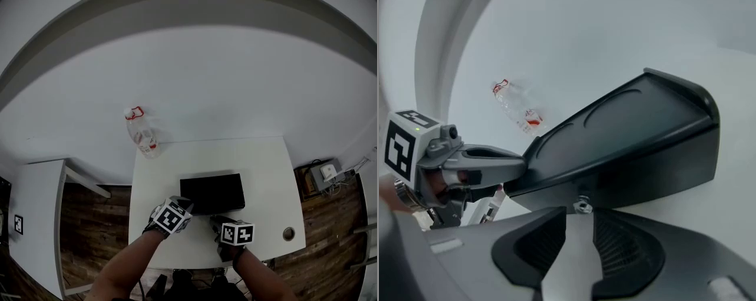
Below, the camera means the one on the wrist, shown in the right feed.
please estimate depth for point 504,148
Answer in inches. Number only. 28.1
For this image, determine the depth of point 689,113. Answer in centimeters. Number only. 5.6
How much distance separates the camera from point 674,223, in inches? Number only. 2.8
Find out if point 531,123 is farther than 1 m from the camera Nope
